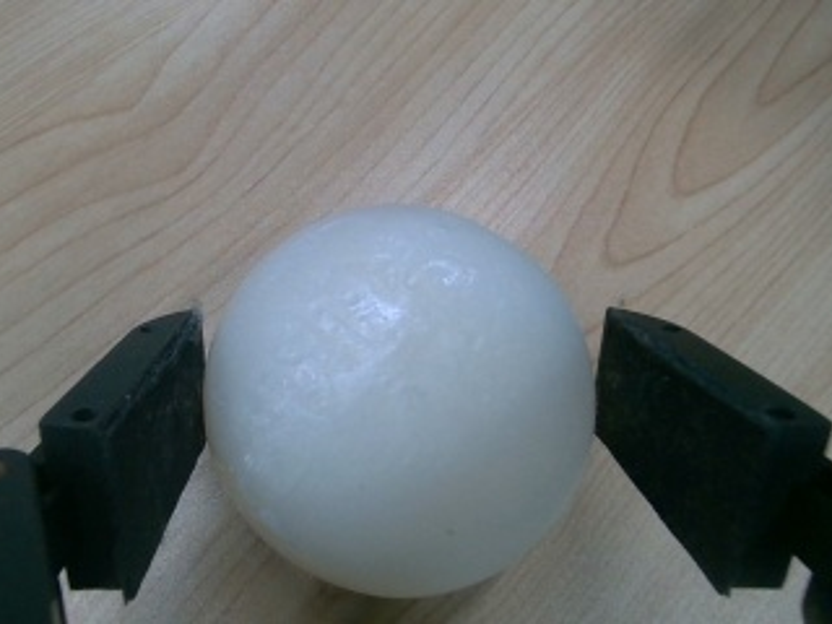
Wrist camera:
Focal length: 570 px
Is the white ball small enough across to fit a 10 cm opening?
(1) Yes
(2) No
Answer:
(1)
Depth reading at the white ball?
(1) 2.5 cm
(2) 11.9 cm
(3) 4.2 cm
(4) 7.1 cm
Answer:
(4)
